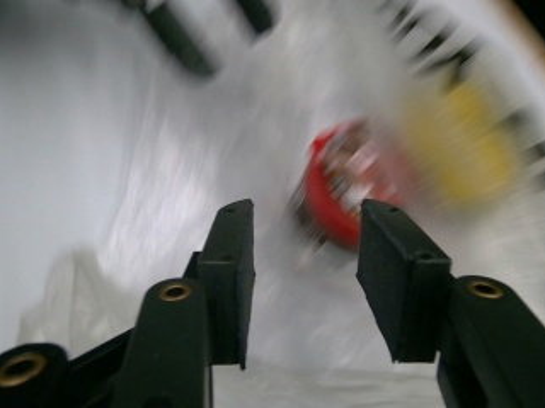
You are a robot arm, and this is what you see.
Tell me if the spot at (338, 192) is beyond 40cm from the camera. Write 1 for yes and 0 for no. -> 0
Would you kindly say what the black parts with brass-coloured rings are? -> They appear to be the fingers of the robot's gripper.
Let me know the depth of the spot at (41, 240). -> 21cm
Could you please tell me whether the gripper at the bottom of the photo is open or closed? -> The gripper is open, with a gap between its two jaws.
Is distance camera to the spot at (33, 141) smaller than 10cm? Write 1 for yes and 0 for no. -> 0
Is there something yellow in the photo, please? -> Yes, there is a blurry yellow object towards the upper right.
